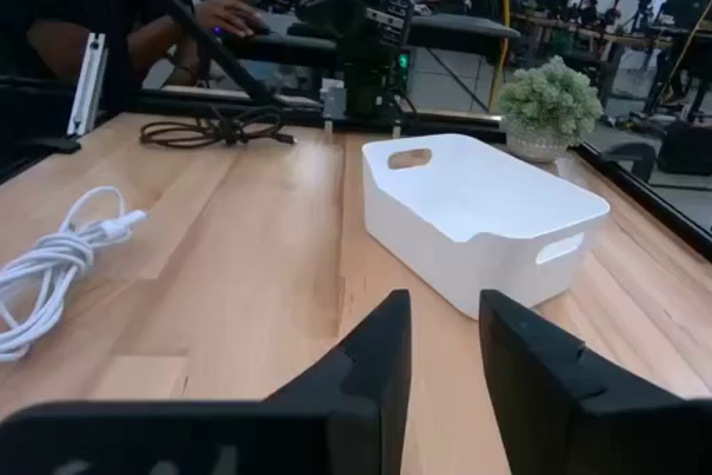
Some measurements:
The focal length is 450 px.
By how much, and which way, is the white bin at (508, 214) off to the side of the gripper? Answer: Should be 90 mm right.
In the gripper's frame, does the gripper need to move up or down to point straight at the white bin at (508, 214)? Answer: Shift down.
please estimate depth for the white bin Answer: The depth is 452 mm.
